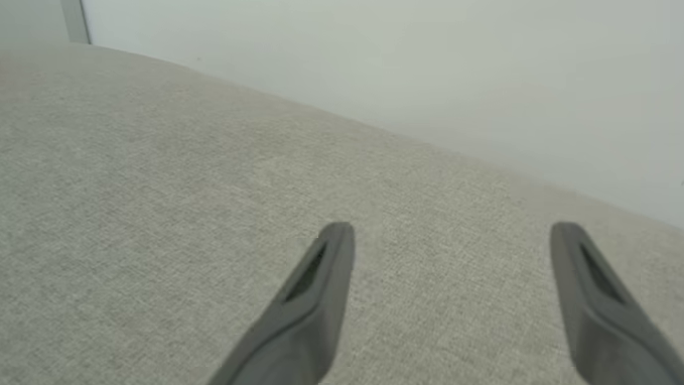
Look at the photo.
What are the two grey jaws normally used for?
gripping and picking up objects
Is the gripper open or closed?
open
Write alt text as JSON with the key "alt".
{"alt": "Two grey gripper fingers over a bare, textured grey-beige surface beside a plain white wall"}
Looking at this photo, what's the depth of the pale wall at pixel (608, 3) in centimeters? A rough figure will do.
41 cm
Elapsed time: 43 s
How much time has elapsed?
43 s
